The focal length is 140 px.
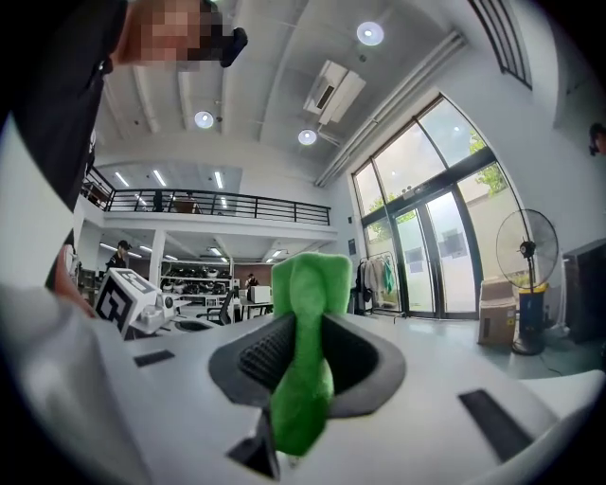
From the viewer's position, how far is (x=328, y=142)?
4.851 metres

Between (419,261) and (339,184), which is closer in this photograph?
(419,261)

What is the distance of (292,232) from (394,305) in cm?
349.6

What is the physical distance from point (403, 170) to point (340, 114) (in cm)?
235.9

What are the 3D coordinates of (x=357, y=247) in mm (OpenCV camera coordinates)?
(1414, 210, 3990)

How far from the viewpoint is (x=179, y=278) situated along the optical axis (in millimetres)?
2793

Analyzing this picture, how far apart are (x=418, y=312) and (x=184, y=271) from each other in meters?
5.806

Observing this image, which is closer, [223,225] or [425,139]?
[425,139]

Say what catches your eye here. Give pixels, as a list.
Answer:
- cloth (304,365)

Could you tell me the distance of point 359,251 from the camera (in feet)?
12.851

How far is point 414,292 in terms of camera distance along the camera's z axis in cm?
261.3

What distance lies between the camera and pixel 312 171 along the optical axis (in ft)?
18.644

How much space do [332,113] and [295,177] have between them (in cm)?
269.5

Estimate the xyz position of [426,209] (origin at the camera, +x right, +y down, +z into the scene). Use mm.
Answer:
(2498, -649, 2476)

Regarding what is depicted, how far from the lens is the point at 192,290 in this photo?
300.7cm

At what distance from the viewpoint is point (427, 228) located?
8.081 feet

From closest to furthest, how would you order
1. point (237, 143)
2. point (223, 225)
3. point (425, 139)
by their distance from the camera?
1. point (425, 139)
2. point (223, 225)
3. point (237, 143)

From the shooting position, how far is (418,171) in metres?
2.593
